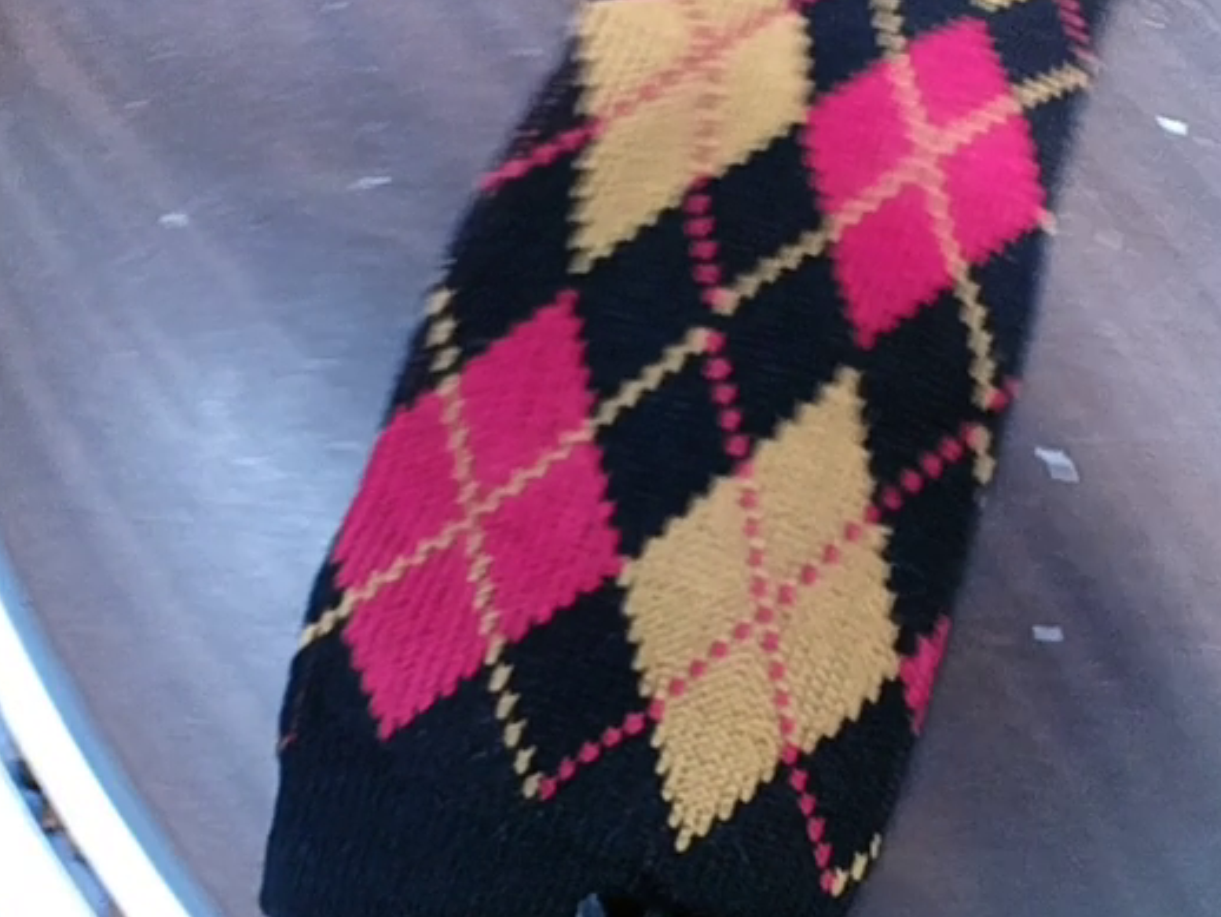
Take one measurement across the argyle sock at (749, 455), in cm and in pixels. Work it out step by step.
Real span ~ 7.7 cm
Opposite edges: (409, 362), (975, 517)
Apparent span = sqrt((975 - 409)**2 + (517 - 362)**2) = 587 px
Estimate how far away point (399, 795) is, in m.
0.095
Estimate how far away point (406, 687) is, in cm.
9.6
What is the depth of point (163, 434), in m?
0.105
